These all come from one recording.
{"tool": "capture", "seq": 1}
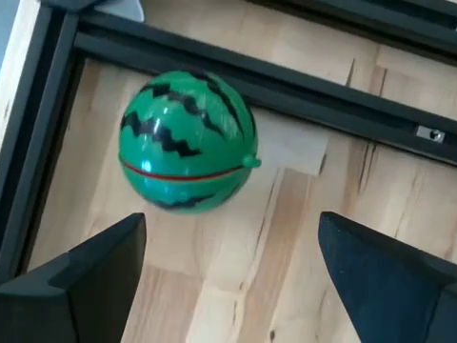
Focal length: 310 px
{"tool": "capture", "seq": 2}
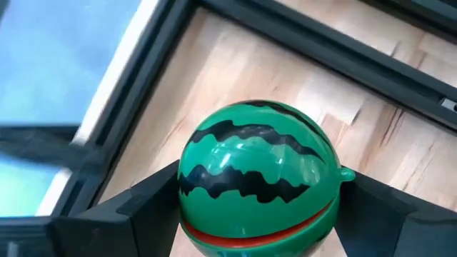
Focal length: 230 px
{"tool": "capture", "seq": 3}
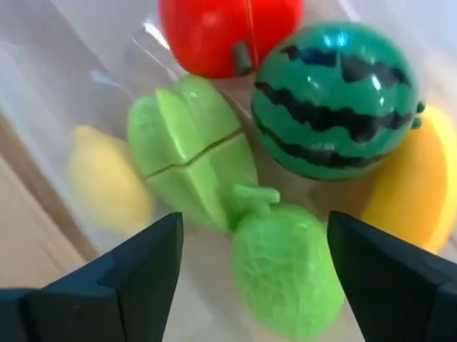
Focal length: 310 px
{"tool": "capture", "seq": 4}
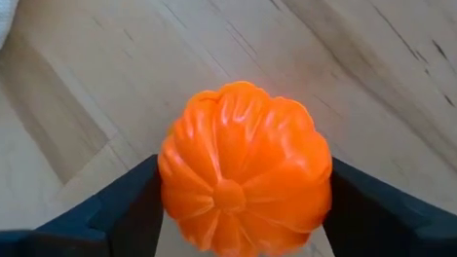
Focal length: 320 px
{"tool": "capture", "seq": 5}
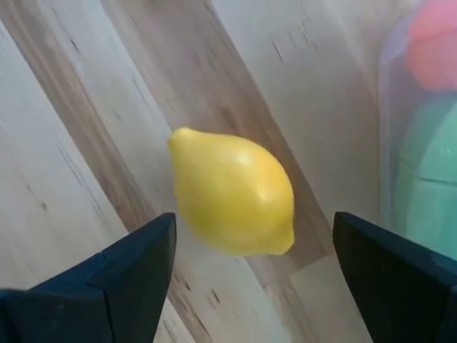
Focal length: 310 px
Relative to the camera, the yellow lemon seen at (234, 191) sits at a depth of 11 centimetres.
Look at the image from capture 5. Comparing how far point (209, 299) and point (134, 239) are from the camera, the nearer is point (134, 239).
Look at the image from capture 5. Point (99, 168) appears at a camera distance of 15 centimetres.
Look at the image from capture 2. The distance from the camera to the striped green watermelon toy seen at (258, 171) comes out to 7 centimetres.
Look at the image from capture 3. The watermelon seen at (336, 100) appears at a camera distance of 10 centimetres.
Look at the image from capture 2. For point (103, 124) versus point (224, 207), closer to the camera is point (224, 207).
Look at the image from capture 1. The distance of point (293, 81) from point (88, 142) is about 11 centimetres.
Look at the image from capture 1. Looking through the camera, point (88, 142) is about 17 centimetres away.
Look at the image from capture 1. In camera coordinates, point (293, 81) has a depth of 16 centimetres.
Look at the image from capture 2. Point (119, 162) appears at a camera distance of 18 centimetres.
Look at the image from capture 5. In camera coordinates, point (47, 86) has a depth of 15 centimetres.
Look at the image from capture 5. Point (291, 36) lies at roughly 14 centimetres from the camera.
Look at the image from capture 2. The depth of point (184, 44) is 18 centimetres.
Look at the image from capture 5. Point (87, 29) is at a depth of 14 centimetres.
